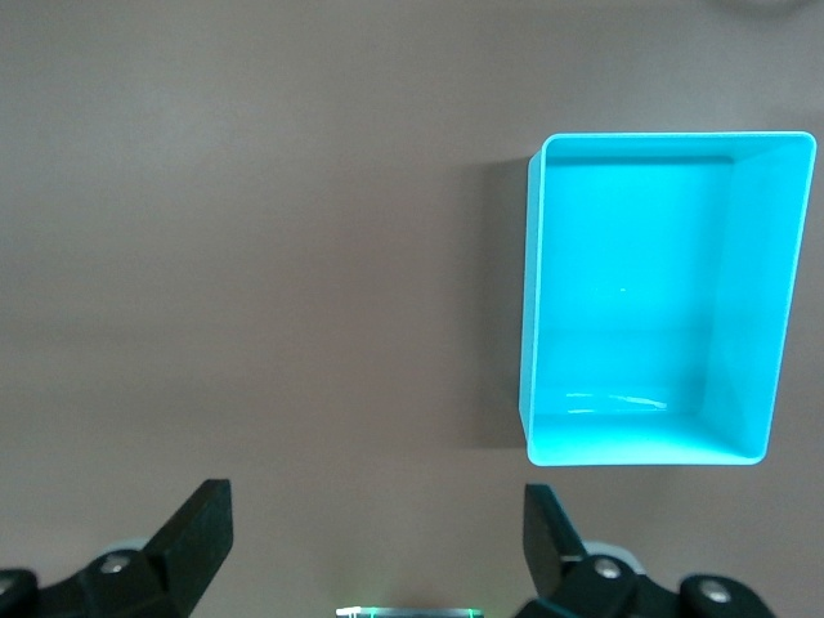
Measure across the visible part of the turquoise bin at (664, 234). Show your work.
Physical size ≈ 32.3 cm
Edges: (659, 463), (672, 134)
Size in the image = √((672 − 659)² + (463 − 134)²) = 329 px
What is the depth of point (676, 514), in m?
0.628
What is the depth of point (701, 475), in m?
0.615
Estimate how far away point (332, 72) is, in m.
0.517
